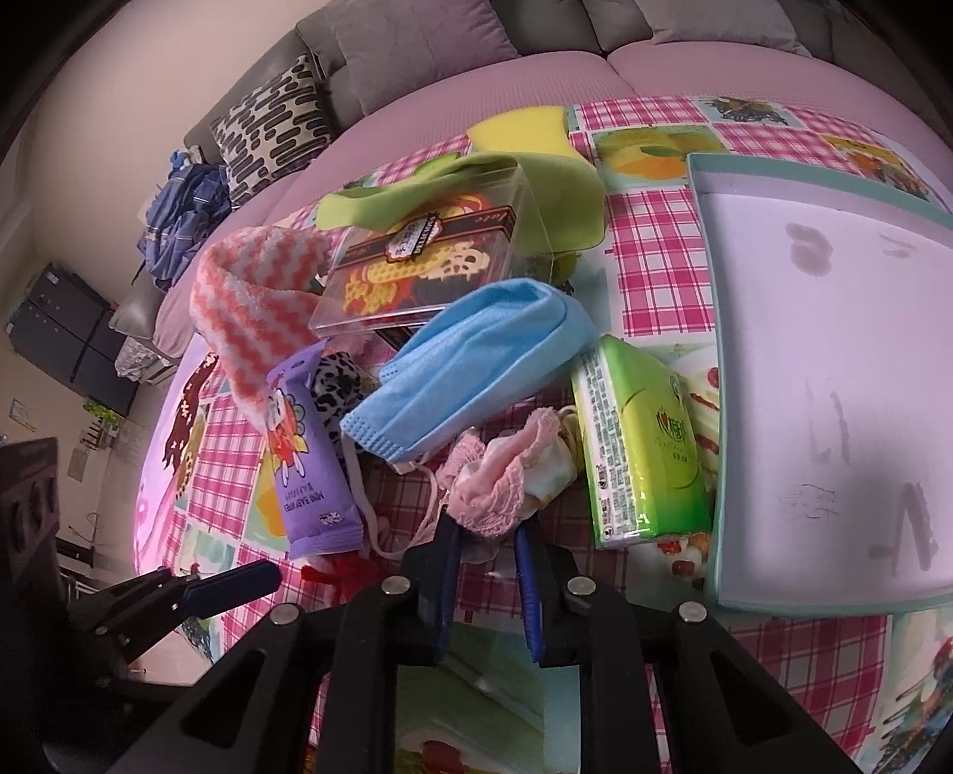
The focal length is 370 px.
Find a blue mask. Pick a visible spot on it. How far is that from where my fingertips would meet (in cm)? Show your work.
Where the fingertips would meet: pixel (486, 521), depth ≈ 12.9 cm
Blue mask: pixel (501, 342), depth ≈ 10.7 cm
Ahead = object depth − fingertip depth = 10.7 − 12.9 = -2.2 cm
Right of the fingertips ≈ 0.4 cm
Down from the fingertips ≈ -5.9 cm
Total distance = √(ahead² + right² + down²) = √((-2.2)² + 0.4² + (-5.9)²) = 6.3 cm
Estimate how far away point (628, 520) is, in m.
0.090
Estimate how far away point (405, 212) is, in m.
0.151
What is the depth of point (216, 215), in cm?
89.8
